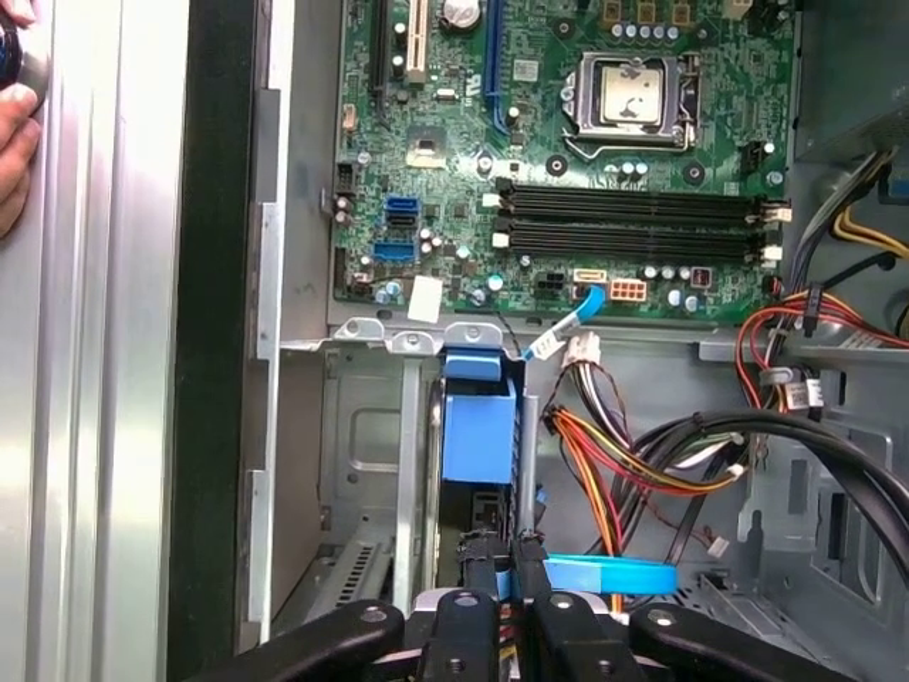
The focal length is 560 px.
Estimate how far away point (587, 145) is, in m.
0.311
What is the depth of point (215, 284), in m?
0.156
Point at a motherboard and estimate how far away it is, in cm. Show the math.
Position in the image: (541, 149)
Edge pixels: (337, 151), (785, 163)
Size in the image = sqrt((785 - 337)^2 + (163 - 151)^2) = 448 px
Physical size ≈ 25.0 cm
Depth = focal length * physical size / size in the image = 560 * 25.0 / 448 = 31.2 cm
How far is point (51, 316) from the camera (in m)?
0.334
